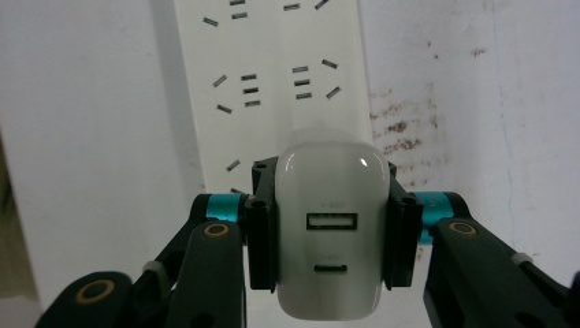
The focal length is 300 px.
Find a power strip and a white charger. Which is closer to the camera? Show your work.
Power strip: pixel (272, 51), depth ≈ 14.3 cm
White charger: pixel (333, 175), depth ≈ 8.0 cm
Depths: 8.0 < 14.3
Closer to the camera: white charger
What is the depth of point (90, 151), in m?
0.181
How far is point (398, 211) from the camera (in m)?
0.079
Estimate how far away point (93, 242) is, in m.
0.188
